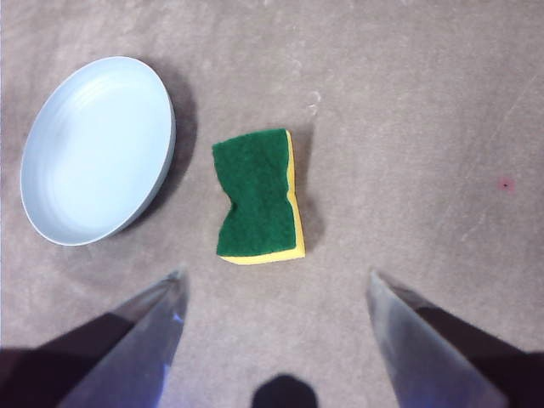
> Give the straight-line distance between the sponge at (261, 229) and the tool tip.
Roughly 0.151 m
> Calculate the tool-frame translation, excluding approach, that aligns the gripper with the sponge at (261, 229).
Left: 0.012 m, down: 0.049 m
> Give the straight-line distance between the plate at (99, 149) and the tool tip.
Roughly 0.356 m
